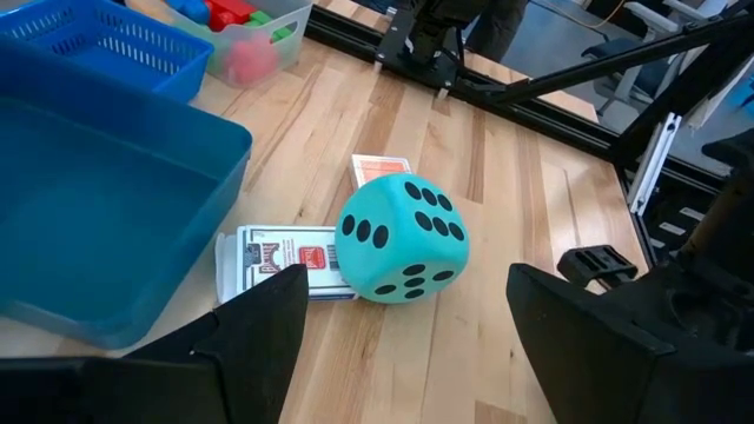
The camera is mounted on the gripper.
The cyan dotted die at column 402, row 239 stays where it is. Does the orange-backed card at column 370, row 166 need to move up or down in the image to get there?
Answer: Down
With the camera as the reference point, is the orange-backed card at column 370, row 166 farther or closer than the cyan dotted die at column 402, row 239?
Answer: Farther
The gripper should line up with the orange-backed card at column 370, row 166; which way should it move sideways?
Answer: Left
